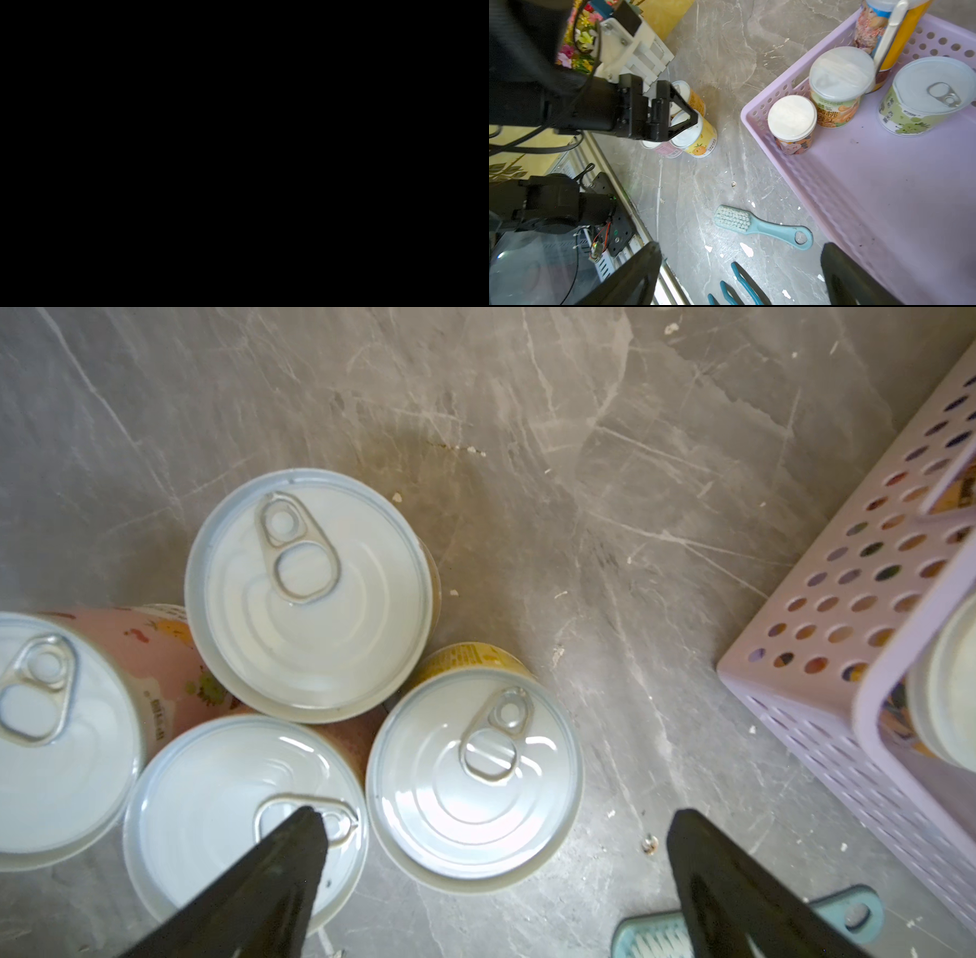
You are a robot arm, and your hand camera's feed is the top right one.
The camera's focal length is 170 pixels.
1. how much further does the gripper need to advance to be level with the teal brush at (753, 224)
Around 14.4 cm
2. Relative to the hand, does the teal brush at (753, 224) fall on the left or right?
Right
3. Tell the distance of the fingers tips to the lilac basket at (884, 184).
Around 25.5 cm
